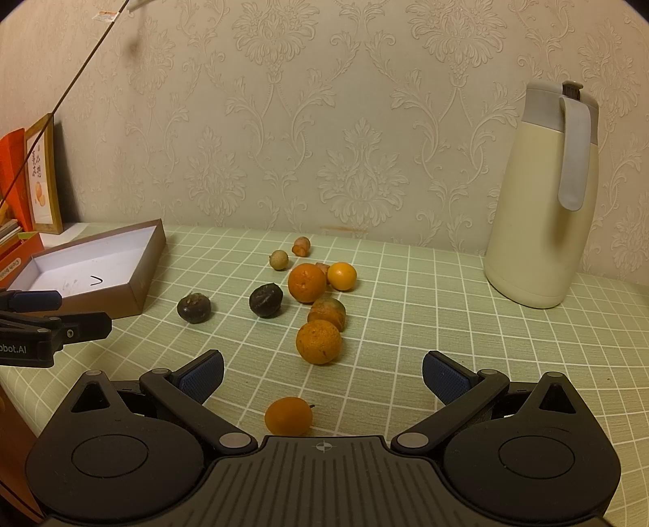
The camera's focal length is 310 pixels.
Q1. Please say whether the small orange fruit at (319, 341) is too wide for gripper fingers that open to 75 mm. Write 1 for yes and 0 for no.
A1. 0

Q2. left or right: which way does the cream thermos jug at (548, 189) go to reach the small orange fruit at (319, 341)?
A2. left

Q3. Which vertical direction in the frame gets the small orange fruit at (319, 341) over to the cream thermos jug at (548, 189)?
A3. up

